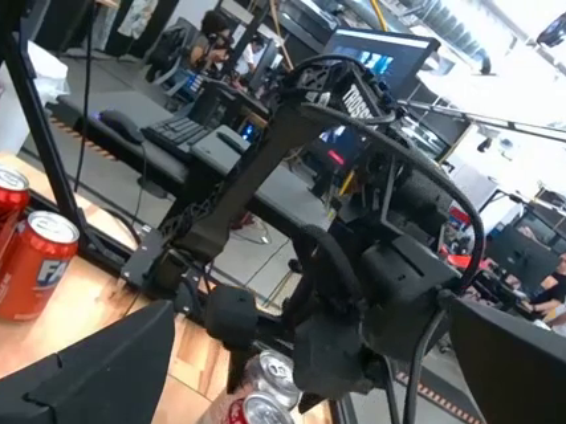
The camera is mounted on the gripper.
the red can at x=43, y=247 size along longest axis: 0.129 m
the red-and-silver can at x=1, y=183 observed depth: 0.481 m
